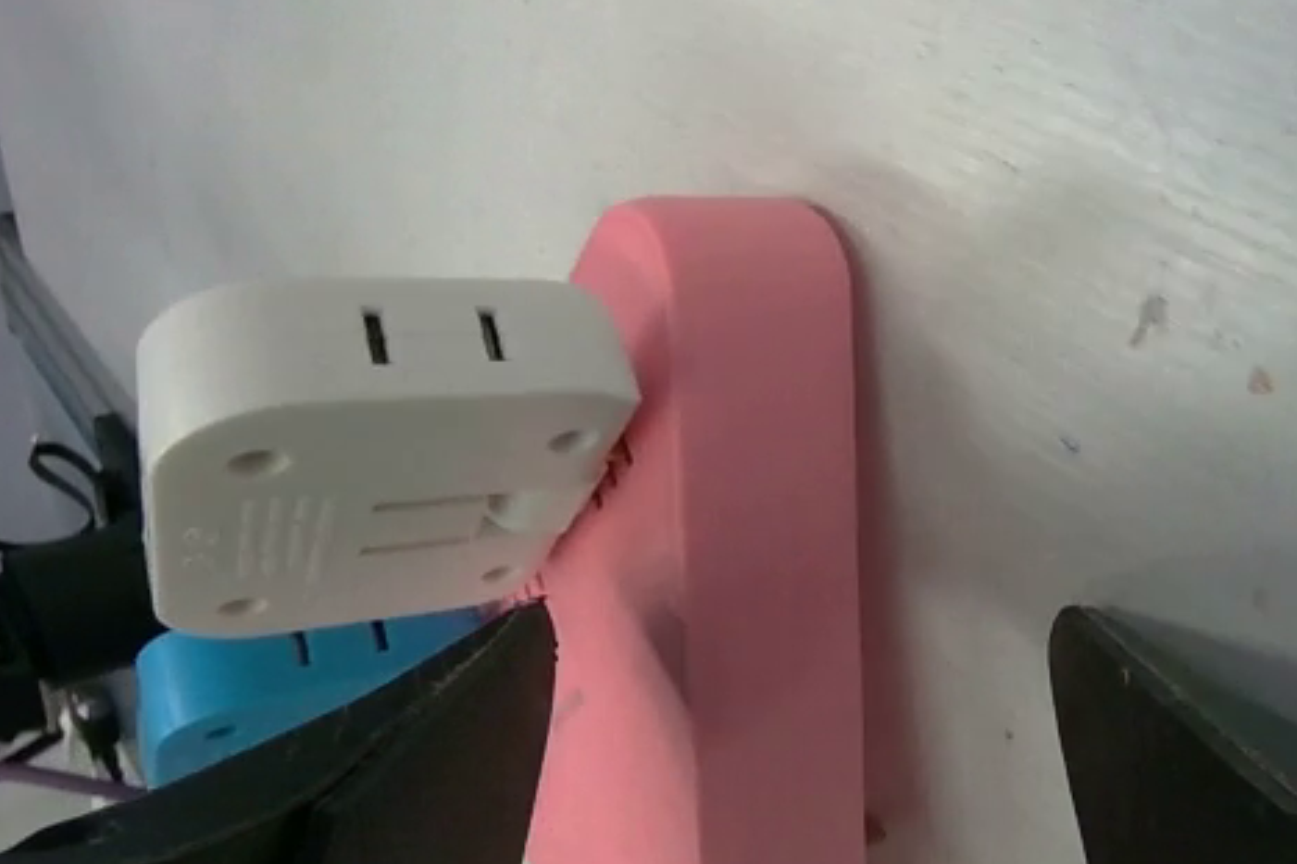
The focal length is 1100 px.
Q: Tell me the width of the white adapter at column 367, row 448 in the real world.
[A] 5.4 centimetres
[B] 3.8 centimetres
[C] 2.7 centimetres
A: [A]
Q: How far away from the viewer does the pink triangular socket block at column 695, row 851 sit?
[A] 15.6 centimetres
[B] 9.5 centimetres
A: [A]
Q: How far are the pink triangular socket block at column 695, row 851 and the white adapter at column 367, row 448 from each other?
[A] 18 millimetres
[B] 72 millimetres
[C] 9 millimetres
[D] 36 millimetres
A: [B]
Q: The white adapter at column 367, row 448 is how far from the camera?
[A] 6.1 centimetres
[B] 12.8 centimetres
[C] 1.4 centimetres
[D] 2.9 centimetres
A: [B]
